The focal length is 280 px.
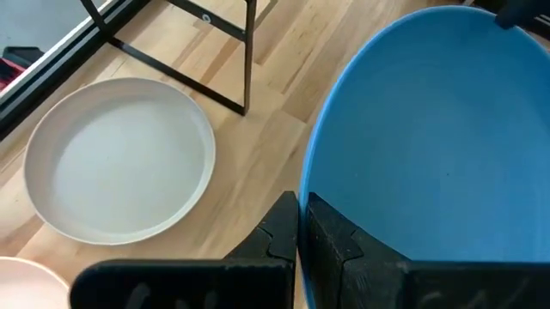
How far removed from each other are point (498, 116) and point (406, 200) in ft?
0.248

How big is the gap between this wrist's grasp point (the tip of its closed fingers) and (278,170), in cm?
22.1

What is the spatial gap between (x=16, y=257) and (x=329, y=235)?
331 millimetres

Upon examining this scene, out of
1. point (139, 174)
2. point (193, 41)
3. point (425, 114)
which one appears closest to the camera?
point (425, 114)

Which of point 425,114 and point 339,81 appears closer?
point 339,81

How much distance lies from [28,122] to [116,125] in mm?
92

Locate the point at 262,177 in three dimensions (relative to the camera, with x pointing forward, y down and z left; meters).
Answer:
(0.324, 0.024, 0.016)

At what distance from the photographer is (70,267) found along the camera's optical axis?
10.43 inches

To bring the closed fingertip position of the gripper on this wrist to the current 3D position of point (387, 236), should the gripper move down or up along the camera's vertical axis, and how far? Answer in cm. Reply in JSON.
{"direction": "down", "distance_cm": 2.1}

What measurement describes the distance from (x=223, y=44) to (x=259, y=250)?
0.370 m

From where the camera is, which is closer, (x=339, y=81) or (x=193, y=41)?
(x=339, y=81)

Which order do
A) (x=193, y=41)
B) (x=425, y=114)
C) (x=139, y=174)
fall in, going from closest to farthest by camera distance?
1. (x=425, y=114)
2. (x=139, y=174)
3. (x=193, y=41)

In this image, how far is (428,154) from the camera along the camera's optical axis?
0.148 metres

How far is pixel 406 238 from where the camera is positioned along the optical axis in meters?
0.144

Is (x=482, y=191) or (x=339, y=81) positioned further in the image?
(x=482, y=191)

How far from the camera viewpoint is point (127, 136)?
0.315 meters

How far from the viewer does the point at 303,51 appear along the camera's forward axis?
1.304 ft

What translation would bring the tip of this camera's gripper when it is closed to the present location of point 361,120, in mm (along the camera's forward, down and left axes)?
(16, -35, -28)

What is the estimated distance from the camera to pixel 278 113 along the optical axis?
356mm

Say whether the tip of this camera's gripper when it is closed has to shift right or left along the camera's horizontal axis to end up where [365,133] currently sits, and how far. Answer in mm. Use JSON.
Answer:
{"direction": "right", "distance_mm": 31}

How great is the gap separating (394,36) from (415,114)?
0.042 meters

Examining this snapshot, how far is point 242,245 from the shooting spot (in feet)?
0.212

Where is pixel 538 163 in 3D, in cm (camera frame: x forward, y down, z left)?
(16.3, 0.4, -15.5)

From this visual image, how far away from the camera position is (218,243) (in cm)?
29.3

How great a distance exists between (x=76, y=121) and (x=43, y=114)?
0.136 feet

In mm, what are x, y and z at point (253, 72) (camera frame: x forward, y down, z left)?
(372, -113, 32)

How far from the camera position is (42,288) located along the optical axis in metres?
0.255
